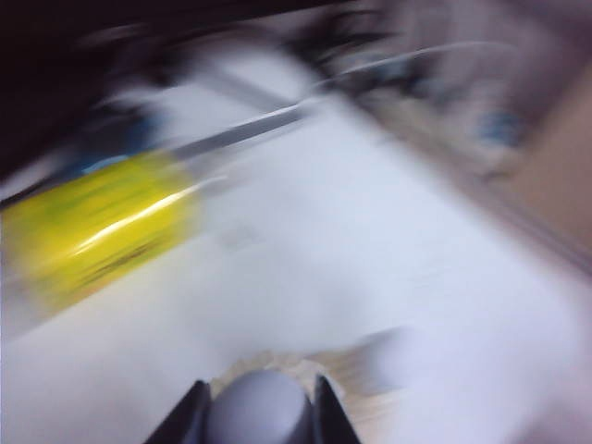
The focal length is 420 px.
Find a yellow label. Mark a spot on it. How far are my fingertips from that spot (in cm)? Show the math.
Where the fingertips would meet: pixel (262, 391), depth ≈ 9.5 cm
Yellow label: pixel (80, 233), depth ≈ 22.5 cm
Ahead = object depth - fingertip depth = 22.5 - 9.5 = 13.0 cm
Right of the fingertips ≈ -10.9 cm
Down from the fingertips ≈ -3.2 cm
Total distance = sqrt(ahead^2 + right^2 + down^2) = sqrt(13.0^2 + (-10.9)^2 + (-3.2)^2) = 17.3 cm
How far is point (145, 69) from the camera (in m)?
0.390
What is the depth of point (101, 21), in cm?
26.5
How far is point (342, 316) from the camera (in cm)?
29.6
